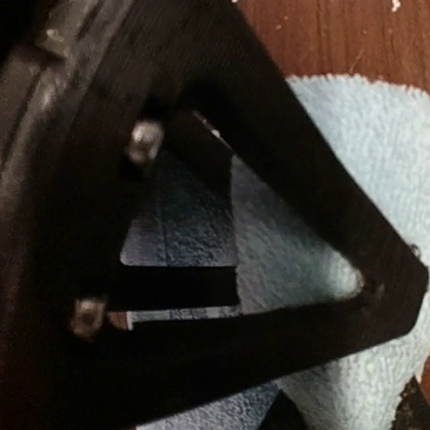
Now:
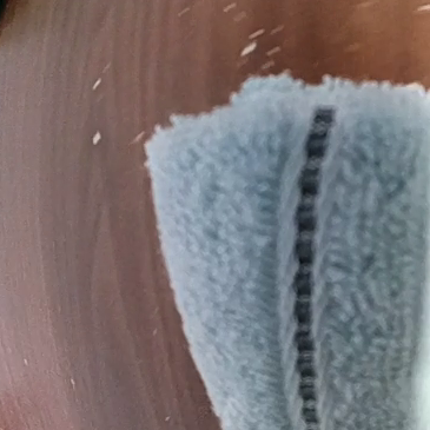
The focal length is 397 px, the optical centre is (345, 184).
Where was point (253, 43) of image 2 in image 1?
hidden
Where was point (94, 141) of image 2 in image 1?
hidden
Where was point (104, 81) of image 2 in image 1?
hidden
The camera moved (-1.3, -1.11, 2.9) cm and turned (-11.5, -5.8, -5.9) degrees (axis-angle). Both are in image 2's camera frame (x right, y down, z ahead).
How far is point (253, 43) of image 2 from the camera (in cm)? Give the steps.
In image 1: hidden, so can't triangulate
Estimated depth ≈ 11.0 cm
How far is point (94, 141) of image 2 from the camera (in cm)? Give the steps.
In image 1: hidden, so can't triangulate
Estimated depth ≈ 13.4 cm
